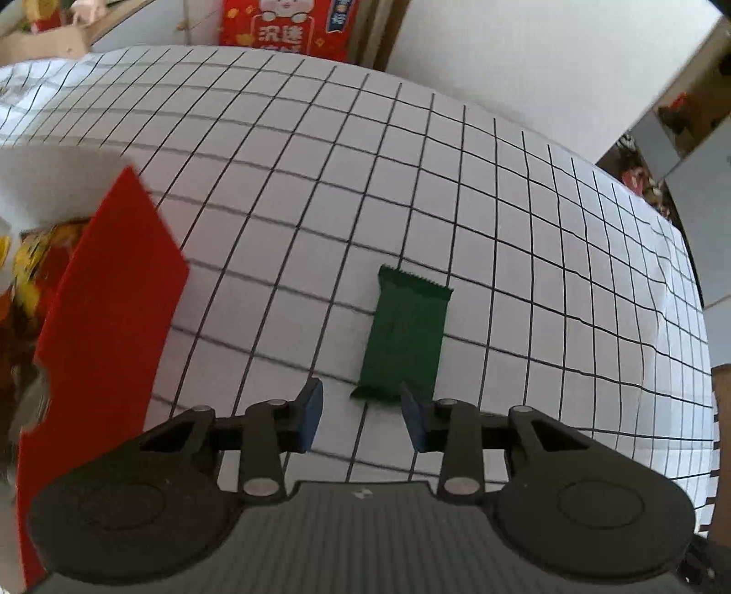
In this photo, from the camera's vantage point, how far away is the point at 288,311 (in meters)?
0.218

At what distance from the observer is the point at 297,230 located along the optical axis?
23.9 cm

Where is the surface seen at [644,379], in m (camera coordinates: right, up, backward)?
(0.289, -0.077, -0.256)

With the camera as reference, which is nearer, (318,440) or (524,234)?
(318,440)

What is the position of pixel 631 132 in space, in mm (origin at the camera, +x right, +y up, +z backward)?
(2125, 1365, -1812)

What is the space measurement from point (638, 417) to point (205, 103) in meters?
0.527

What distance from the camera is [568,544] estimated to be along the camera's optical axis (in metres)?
0.037

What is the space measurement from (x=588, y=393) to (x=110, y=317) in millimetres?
336

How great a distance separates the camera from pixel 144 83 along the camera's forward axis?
26.8cm

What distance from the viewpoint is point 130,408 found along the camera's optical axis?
0.158 m

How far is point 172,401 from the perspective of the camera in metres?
0.184

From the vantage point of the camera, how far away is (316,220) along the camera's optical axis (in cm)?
24.4

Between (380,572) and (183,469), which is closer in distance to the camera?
(380,572)

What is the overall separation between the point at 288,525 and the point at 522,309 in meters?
0.251

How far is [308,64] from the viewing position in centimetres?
31.1

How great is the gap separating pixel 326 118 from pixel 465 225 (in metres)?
0.161

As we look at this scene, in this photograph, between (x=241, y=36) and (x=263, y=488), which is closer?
(x=263, y=488)

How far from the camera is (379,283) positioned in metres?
0.236

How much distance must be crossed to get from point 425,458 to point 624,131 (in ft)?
4.000

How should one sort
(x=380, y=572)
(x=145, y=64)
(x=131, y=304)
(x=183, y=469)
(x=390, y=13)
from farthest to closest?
(x=390, y=13)
(x=145, y=64)
(x=131, y=304)
(x=183, y=469)
(x=380, y=572)

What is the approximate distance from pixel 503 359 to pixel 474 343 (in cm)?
2.7

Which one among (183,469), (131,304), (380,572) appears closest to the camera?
(380,572)

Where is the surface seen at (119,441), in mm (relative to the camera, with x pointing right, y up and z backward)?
(-136, -76, -144)
